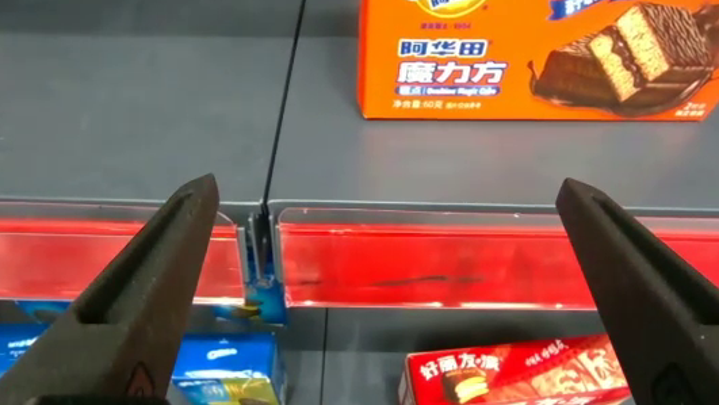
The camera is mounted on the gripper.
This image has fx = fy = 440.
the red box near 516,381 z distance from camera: 46.1 cm.
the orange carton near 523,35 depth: 19.9 cm.
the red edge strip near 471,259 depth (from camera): 20.3 cm.
